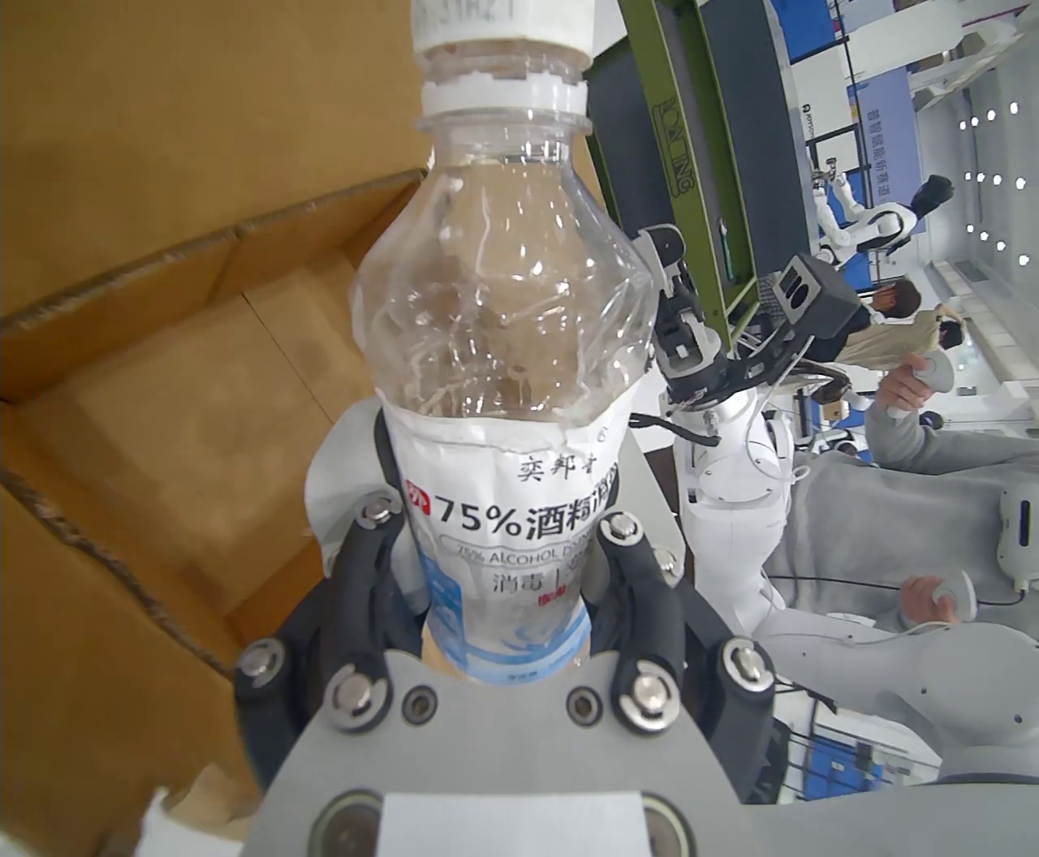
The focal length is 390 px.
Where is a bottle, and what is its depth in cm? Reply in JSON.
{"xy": [502, 324], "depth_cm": 6.6}
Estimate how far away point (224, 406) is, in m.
0.326
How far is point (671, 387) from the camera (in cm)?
36.5
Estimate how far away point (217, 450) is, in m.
0.322
